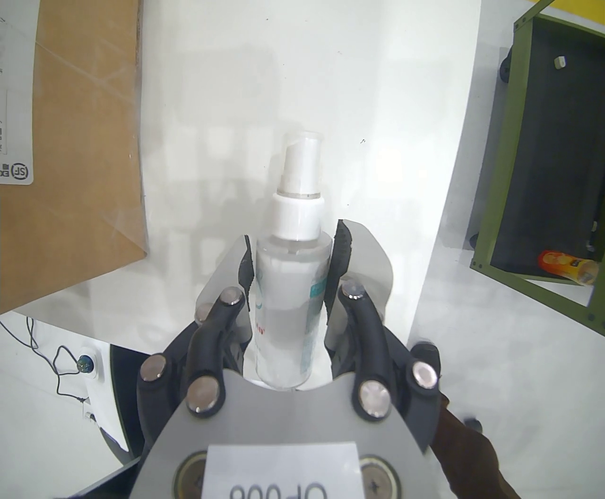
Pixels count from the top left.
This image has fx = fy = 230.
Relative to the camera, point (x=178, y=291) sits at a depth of 10 in.
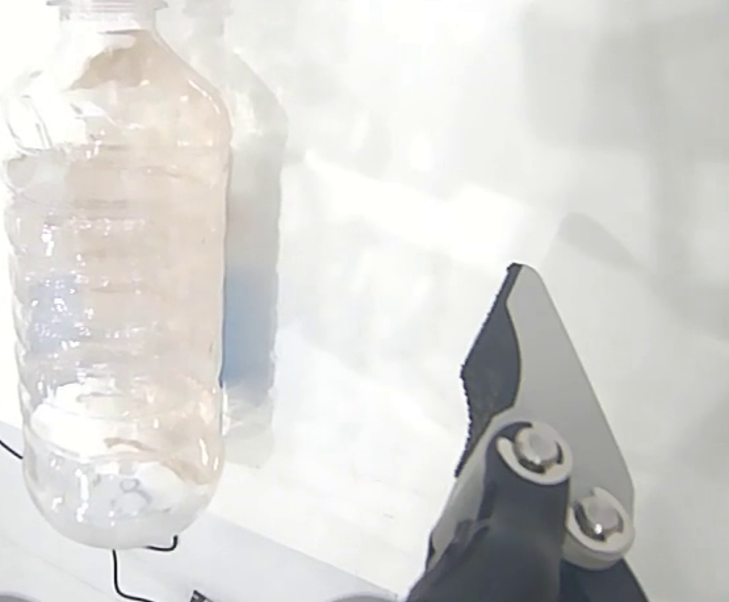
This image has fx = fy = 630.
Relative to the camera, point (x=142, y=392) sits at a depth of 7 in.
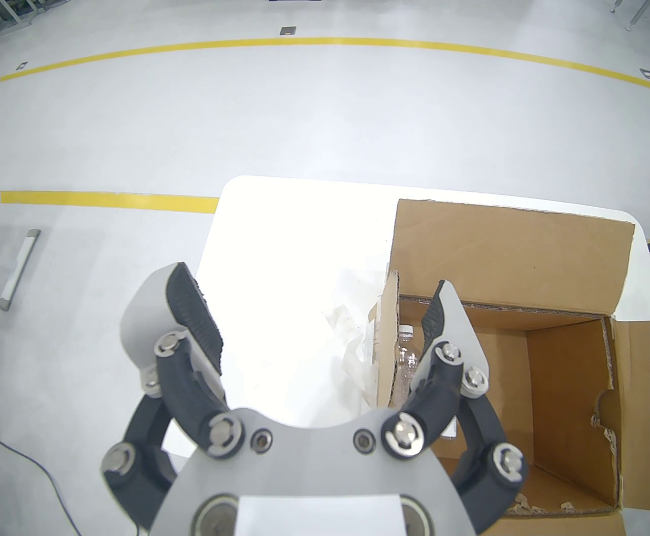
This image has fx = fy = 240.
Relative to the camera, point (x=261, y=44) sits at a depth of 66 in.
